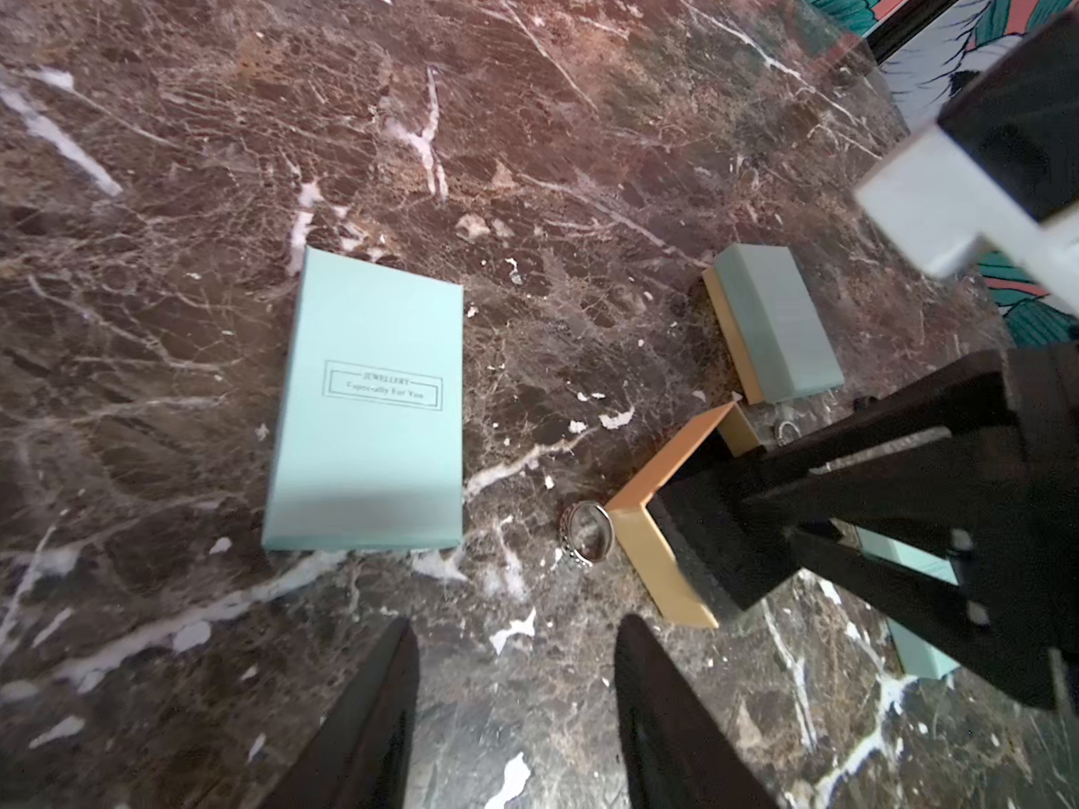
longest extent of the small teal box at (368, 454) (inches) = 3.2
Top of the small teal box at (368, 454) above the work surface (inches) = 1.1
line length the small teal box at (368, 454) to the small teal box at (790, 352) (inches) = 8.5
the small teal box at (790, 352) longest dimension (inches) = 3.2
